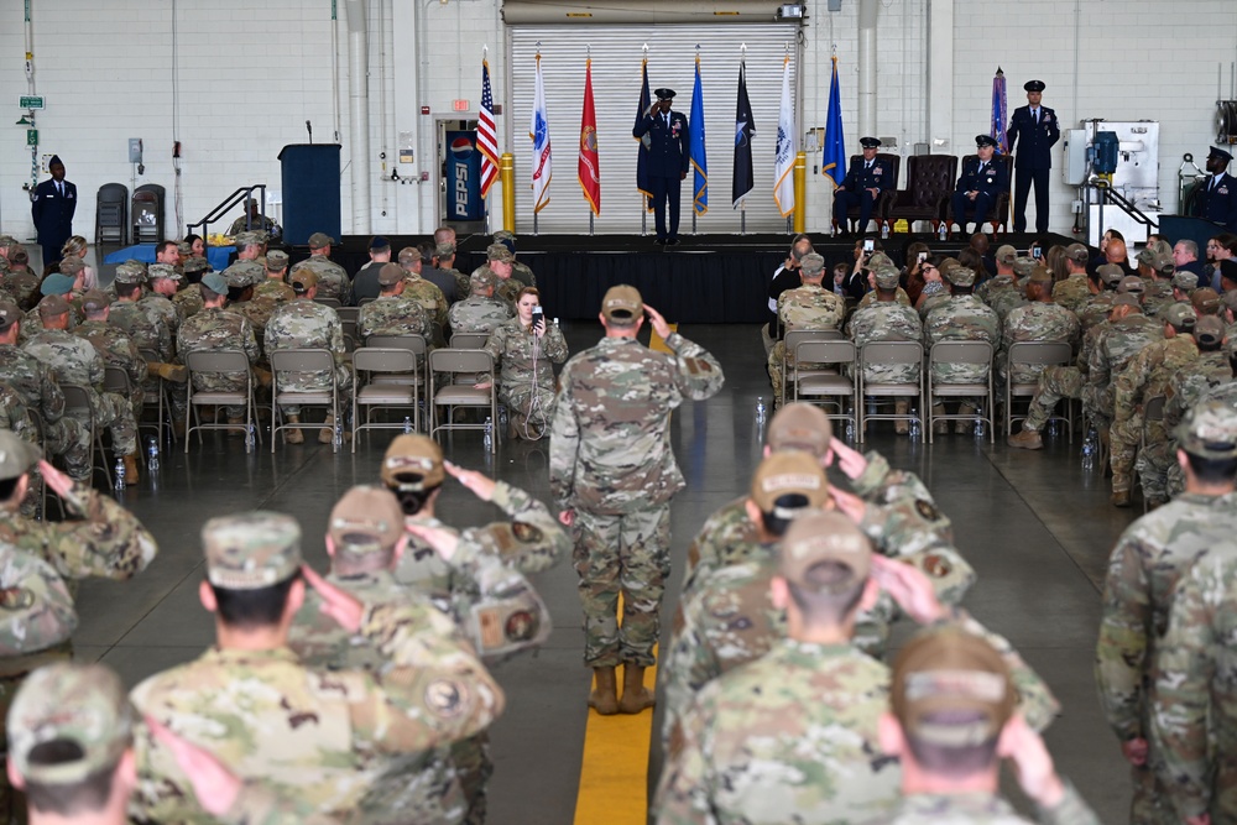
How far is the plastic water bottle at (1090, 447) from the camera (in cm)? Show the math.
Opposite edges: (1090, 425), (1088, 470)
Actual size ~ 32.5 cm
Size in pixels = sqrt((1090 - 1088)**2 + (470 - 425)**2) = 45 px
Focal length ~ 1560 px
Distance = focal length * actual size / size in pixels = 1560 * 32.5 / 45 = 1126.7 cm
